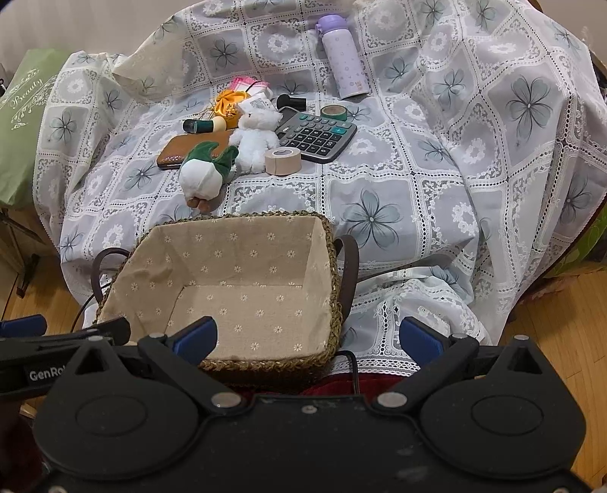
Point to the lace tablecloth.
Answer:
(436, 182)

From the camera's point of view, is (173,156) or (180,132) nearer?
(173,156)

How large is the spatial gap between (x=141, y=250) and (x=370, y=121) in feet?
1.35

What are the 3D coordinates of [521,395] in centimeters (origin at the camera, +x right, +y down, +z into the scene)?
(5.0, 3.4, 4.7)

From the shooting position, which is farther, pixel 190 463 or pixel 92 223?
pixel 92 223

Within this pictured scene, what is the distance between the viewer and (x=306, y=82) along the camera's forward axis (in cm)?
53.7

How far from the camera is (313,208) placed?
33.9 cm

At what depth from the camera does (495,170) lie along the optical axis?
0.29m

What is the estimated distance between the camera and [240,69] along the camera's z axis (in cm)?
52.5

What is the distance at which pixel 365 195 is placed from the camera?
13.23 inches

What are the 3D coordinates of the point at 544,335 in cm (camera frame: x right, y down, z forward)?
(80.7, 28.7, 70.3)

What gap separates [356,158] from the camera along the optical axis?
0.38m

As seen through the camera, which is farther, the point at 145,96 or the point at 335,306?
the point at 145,96

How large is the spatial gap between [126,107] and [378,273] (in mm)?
709

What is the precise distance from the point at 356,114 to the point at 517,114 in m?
0.30

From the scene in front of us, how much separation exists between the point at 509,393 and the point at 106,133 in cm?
77.4

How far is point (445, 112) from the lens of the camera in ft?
1.25

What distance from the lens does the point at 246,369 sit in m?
0.19
